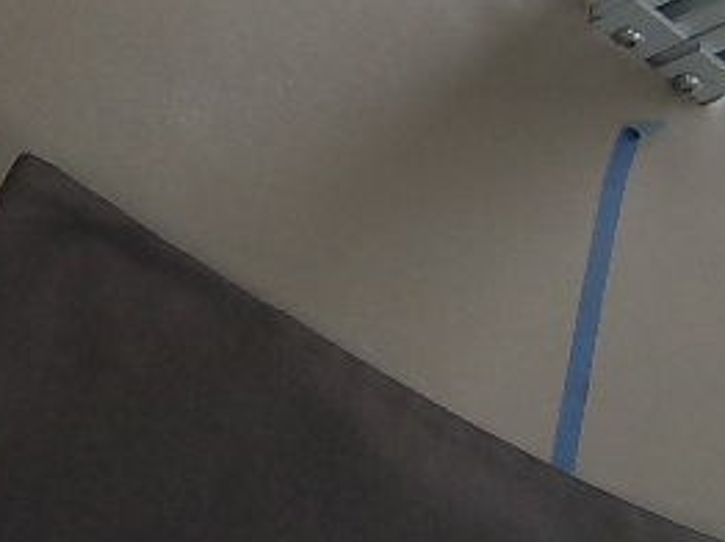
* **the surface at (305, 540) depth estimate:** 36 centimetres
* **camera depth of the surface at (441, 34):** 43 centimetres
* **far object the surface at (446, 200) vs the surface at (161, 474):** The surface at (446, 200)
